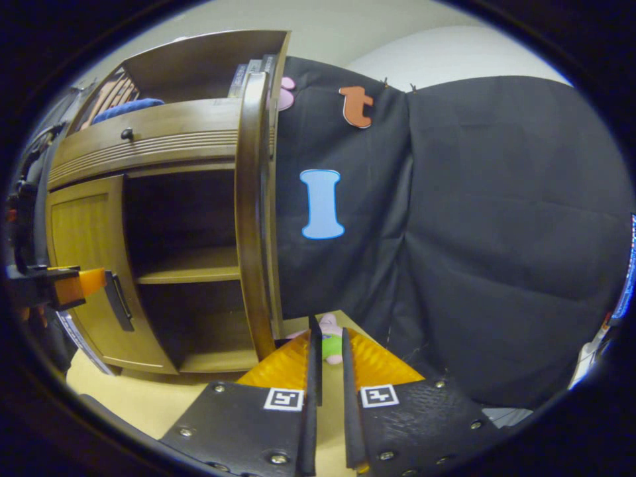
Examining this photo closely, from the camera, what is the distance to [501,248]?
1.788 ft

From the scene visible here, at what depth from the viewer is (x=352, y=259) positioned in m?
0.935

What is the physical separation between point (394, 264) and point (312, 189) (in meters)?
0.587

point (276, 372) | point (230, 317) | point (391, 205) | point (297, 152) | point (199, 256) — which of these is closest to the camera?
point (276, 372)

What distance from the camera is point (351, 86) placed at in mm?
819

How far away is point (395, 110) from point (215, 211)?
102.1 cm

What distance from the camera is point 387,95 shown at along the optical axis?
86.7 centimetres

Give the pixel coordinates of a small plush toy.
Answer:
(332, 334)

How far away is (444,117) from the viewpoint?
27.61 inches

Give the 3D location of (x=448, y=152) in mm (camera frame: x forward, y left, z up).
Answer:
(717, -555, 422)

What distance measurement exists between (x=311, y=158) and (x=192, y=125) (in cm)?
59.9

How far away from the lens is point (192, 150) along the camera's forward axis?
28.1 centimetres

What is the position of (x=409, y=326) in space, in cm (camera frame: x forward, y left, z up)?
(99.1, -49.4, -54.4)

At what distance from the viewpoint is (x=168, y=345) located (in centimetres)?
40.6

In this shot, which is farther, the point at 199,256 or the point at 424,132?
the point at 424,132

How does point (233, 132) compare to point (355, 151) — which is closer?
point (233, 132)

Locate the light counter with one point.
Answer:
(118, 391)

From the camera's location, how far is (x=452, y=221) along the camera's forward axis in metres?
0.737

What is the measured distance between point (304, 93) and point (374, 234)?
0.815 m
